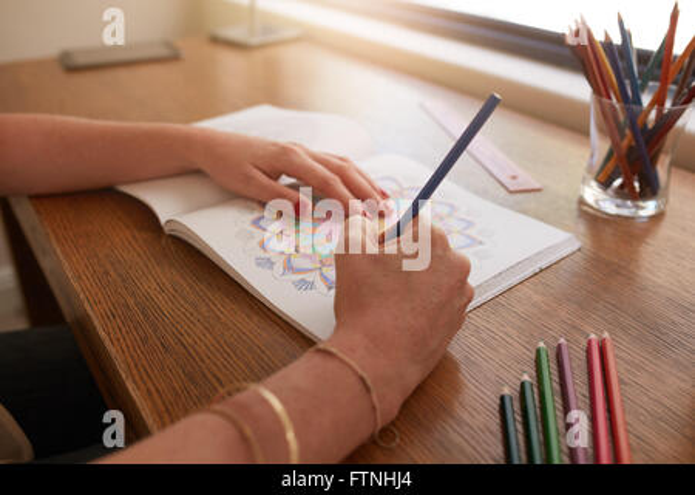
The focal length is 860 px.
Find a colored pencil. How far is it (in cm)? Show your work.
Location: (604, 112)
Endpoints: (583, 20), (633, 198)
Apparent size = √((633 − 583)² + (198 − 20)²) = 185 px
Actual size ≈ 15.9 cm
Depth = focal length × actual size ÷ apparent size = 860 × 15.9 ÷ 185 = 73.9 cm
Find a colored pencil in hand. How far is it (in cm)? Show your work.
Location: (445, 166)
Endpoints: (388, 240), (498, 95)
Apparent size = √((498 − 388)² + (240 − 95)²) = 182 px
Actual size ≈ 13.1 cm
Depth = focal length × actual size ÷ apparent size = 860 × 13.1 ÷ 182 = 61.9 cm
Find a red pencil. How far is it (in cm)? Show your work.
Location: (615, 404)
Endpoints: (604, 333), (624, 463)
Apparent size = √((624 − 604)² + (463 − 333)²) = 132 px
Actual size ≈ 8.4 cm
Depth = focal length × actual size ÷ apparent size = 860 × 8.4 ÷ 132 = 54.7 cm
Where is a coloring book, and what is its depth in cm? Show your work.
Location: (314, 273)
Endpoints: (119, 189), (576, 245)
Apparent size = √((576 − 119)² + (245 − 189)²) = 460 px
Actual size ≈ 39.4 cm
Depth = focal length × actual size ÷ apparent size = 860 × 39.4 ÷ 460 = 73.7 cm
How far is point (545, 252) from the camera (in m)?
0.721
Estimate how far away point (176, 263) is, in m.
0.710
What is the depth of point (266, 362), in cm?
61.0
